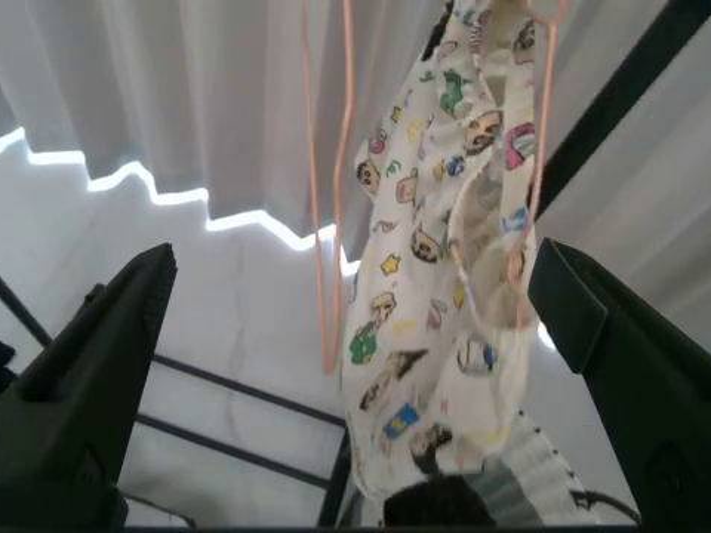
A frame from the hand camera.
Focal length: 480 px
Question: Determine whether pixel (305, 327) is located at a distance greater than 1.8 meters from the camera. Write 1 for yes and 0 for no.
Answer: 0

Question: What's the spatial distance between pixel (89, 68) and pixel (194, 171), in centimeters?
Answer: approx 35.2 centimeters

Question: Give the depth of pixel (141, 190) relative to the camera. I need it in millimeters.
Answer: Depth: 1362 millimeters.

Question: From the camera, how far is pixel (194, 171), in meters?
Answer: Somewhere near 1.318 meters.

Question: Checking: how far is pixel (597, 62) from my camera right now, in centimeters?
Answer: It's roughly 82.7 centimeters from the lens.

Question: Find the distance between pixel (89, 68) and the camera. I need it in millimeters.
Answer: 1107 millimeters or so.

